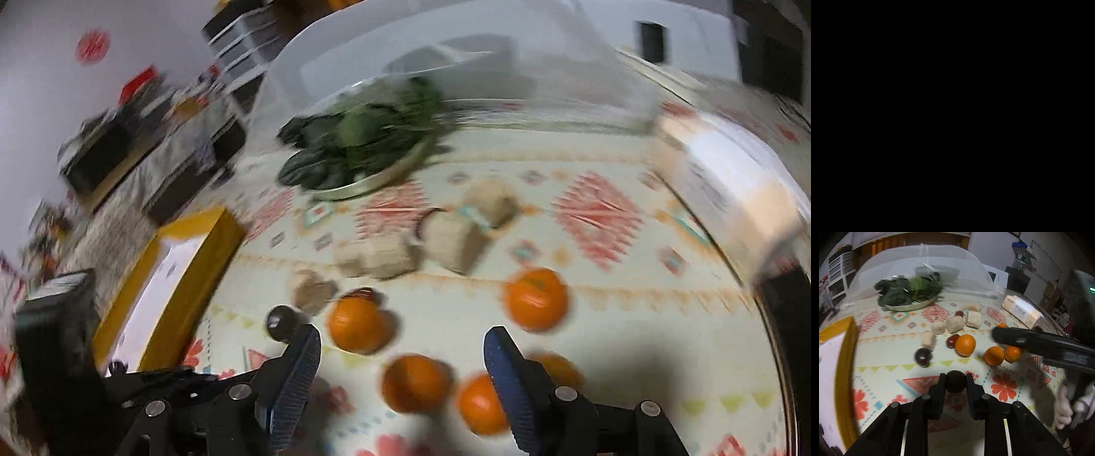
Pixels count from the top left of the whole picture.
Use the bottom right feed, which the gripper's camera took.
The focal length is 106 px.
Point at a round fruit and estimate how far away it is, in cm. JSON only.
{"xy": [956, 381], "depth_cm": 11.3}
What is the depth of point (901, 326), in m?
0.201
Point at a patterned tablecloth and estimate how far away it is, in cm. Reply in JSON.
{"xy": [891, 351], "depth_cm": 15.9}
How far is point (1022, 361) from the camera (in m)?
0.196
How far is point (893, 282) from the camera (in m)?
0.207
